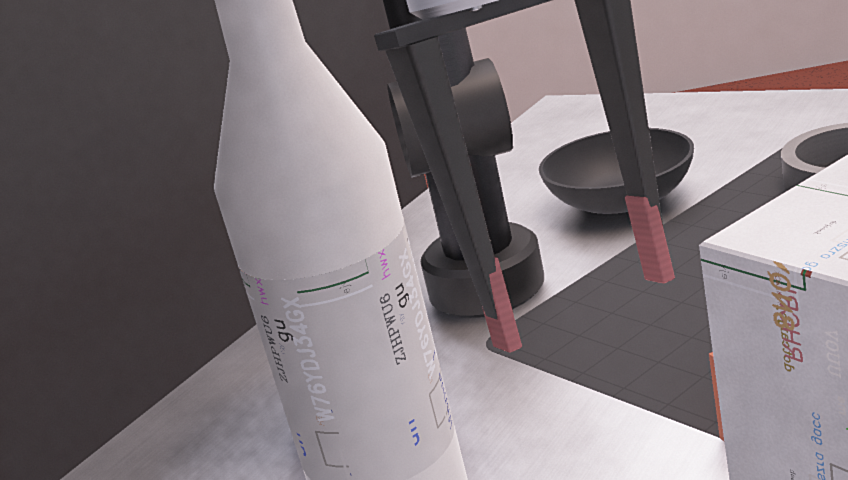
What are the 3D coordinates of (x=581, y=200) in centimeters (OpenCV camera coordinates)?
(11.2, -2.8, 78.4)

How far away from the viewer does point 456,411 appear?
2.021 ft

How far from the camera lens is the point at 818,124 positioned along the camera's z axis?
879 millimetres

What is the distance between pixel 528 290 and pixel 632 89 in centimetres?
32.7

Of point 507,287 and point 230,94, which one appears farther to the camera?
point 507,287

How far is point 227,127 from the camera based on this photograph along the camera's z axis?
45.3 centimetres

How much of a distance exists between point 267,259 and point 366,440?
0.313 feet

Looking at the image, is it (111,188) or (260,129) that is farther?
(111,188)

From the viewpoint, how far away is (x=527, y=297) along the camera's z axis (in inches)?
27.93

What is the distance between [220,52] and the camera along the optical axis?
3.203 ft

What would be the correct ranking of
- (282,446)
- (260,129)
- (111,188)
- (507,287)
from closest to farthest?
(260,129) → (282,446) → (507,287) → (111,188)

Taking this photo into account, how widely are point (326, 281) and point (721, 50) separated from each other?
3.031 m

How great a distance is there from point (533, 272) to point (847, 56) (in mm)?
2870

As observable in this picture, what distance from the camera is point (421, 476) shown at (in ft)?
1.653

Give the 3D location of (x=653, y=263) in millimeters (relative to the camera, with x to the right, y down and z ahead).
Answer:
(86, 9, 411)

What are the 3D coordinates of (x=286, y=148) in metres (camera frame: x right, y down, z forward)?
(-0.055, -0.037, 0.440)

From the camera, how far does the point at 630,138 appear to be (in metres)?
0.398

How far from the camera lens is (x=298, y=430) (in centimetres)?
50.2

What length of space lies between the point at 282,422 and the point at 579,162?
1.126 ft

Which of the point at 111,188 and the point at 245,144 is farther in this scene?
the point at 111,188

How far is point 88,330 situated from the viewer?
87.4cm

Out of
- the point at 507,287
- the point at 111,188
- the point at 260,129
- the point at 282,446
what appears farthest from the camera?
the point at 111,188

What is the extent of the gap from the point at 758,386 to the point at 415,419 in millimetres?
251
